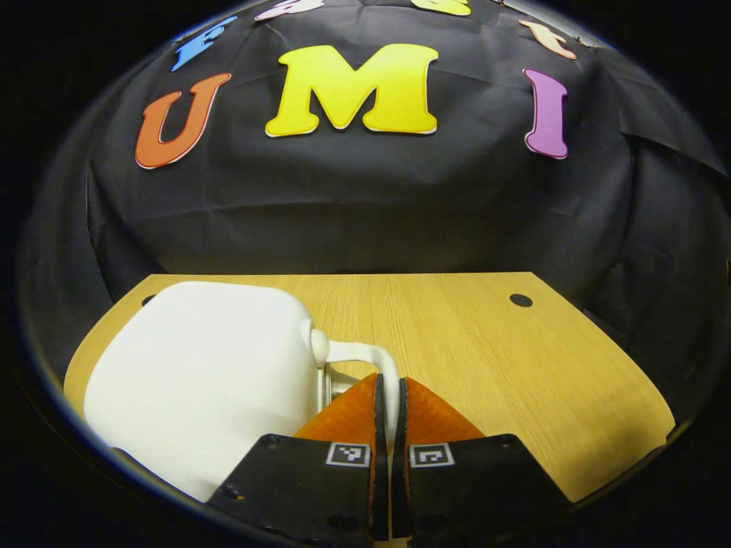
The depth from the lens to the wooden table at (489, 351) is 32.3 cm.
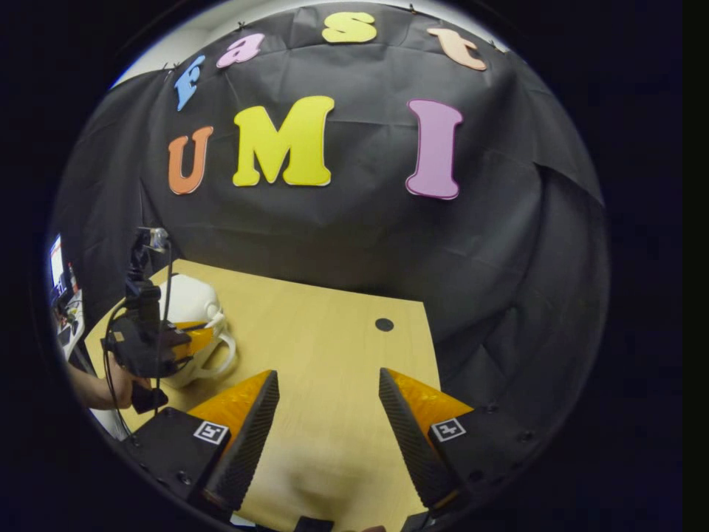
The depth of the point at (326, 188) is 64.6 cm.
